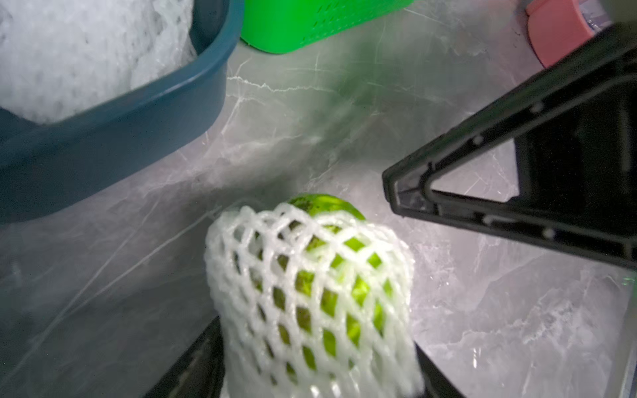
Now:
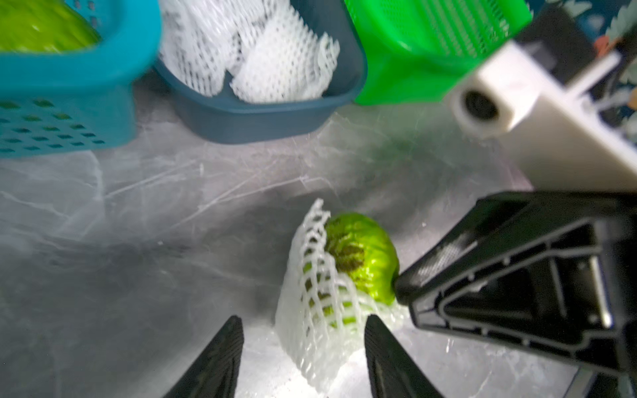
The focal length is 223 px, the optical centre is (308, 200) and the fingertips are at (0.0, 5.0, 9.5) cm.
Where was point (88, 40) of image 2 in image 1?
out of view
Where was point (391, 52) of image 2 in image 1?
out of view
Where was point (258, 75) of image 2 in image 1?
[46, 69]
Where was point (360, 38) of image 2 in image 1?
out of view
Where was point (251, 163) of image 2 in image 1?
[113, 223]
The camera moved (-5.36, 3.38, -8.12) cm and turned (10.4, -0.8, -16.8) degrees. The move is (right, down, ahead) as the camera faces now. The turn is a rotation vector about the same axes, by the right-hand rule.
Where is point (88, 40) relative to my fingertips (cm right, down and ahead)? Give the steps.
Match in image 1: out of view, so can't triangulate
Estimated depth ≈ 12.7 cm
Right of the camera ≈ -12.5 cm
Down from the camera ≈ -8.6 cm
From the fingertips = (right, down, depth) - fingertips = (-12.5, -8.6, 12.7) - (0.0, 5.0, 9.5) = (-12.5, -13.6, 3.2) cm
Between the fingers? no
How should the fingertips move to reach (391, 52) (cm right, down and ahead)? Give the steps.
Match in image 1: out of view, so can't triangulate
Estimated depth ≈ 18.1 cm
Right of the camera ≈ 6.8 cm
Down from the camera ≈ -11.3 cm
From the fingertips = (right, down, depth) - fingertips = (6.8, -11.3, 18.1) - (0.0, 5.0, 9.5) = (6.8, -16.3, 8.6) cm
Between the fingers? no
